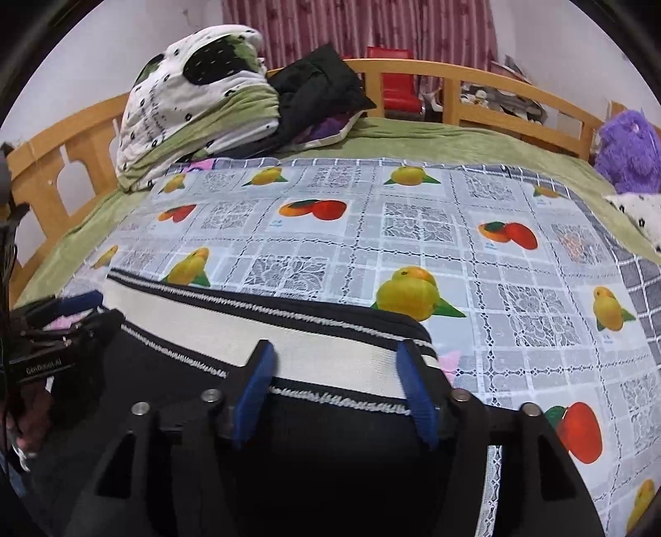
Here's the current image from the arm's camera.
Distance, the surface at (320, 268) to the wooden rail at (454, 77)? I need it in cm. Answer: About 87.0 cm, straight-line.
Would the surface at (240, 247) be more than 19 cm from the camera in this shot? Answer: Yep.
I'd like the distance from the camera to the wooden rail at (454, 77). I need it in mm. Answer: About 585 mm.
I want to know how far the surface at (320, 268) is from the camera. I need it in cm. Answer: Maybe 24.1 cm.
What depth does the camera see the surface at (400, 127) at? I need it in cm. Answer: Close to 64.7 cm.
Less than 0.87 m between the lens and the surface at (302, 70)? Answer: Yep.
